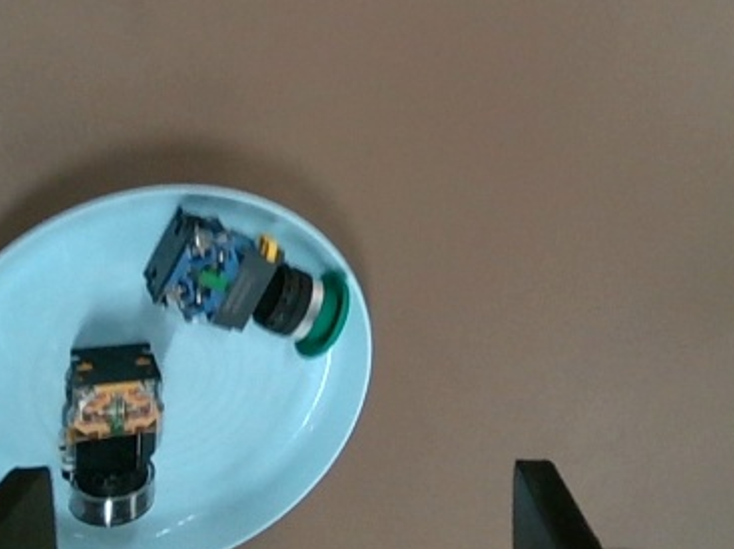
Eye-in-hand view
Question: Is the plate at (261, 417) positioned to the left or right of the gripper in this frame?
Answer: left

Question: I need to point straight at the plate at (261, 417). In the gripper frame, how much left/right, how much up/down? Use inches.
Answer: 1.0 in left, 2.5 in down

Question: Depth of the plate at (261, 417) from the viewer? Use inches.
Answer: 14.2 in

